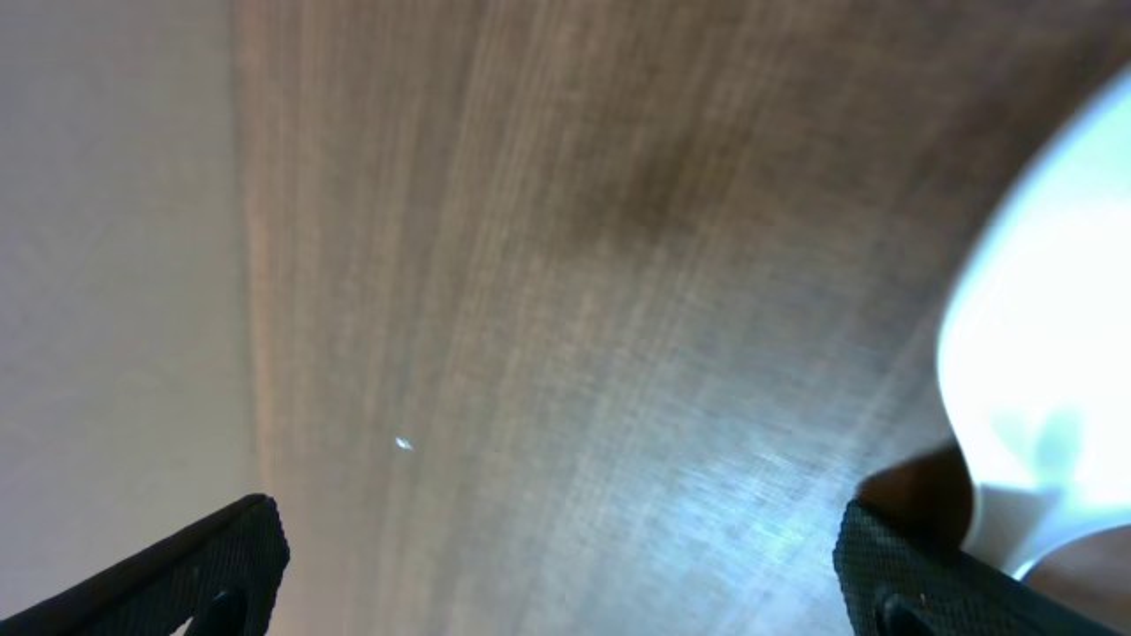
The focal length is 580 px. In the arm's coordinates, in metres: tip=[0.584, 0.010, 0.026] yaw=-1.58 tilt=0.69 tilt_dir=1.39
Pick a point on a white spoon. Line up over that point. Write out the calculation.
White spoon: pixel (1034, 336)
Where the gripper would land: (663, 443)
Error right in the image: about 0.055 m
Error up in the image: about 0.038 m
Image right, in the arm's axes = (cos(yaw), sin(yaw)) = (cos(-1.58), sin(-1.58)) = (-0.009, -1.000)
Image up, in the arm's axes = (-sin(yaw), cos(yaw)) = (1.000, -0.009)
Move = error right * image right + error up * image up = 0.055 * (-0.009, -1.000) + 0.038 * (1.000, -0.009) = (0.038, -0.055) m
Target = tip + move = (0.584, 0.010) + (0.038, -0.055) = (0.622, -0.045) m
Length of the move = sqrt(0.038^2 + (-0.055)^2) = 0.067 m
Lined up before the move (within 0.02 m)? 0.067 >= 0.02, so no
